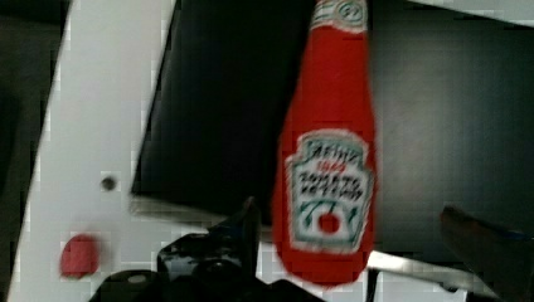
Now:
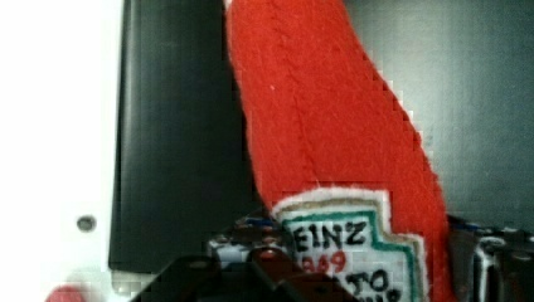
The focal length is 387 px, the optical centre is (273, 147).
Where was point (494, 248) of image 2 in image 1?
on the gripper
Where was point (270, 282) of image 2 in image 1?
on the gripper
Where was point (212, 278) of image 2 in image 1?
on the gripper
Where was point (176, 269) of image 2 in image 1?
on the gripper
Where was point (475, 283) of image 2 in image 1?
on the gripper
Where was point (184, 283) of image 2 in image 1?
on the gripper
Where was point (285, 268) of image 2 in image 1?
on the gripper
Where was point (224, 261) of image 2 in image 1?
on the gripper
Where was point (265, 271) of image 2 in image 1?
on the gripper
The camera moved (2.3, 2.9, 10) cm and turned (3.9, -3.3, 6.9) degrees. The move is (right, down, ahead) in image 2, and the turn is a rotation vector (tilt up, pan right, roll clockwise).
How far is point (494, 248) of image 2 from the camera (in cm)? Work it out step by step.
Same point in image 1: it moves with the camera, so can't triangulate
Depth by eye ≈ 11.9 cm
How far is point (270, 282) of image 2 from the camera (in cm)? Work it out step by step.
Same point in image 1: it moves with the camera, so can't triangulate
Depth by eye ≈ 9.3 cm
